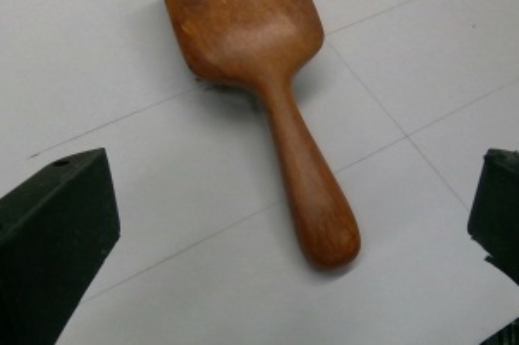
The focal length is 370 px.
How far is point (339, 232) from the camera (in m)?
0.175
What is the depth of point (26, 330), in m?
0.063
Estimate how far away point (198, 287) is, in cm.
18.2
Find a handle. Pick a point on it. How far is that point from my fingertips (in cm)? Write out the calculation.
Where the fingertips would meet: pixel (286, 181), depth ≈ 10.8 cm
Handle: pixel (323, 220), depth ≈ 17.7 cm
Forward = object depth − fingertip depth = 17.7 − 10.8 = 6.9 cm
Right of the fingertips ≈ 2.1 cm
Down from the fingertips ≈ 1.5 cm
Distance = √(forward² + right² + down²) = √(6.9² + 2.1² + 1.5²) = 7.4 cm
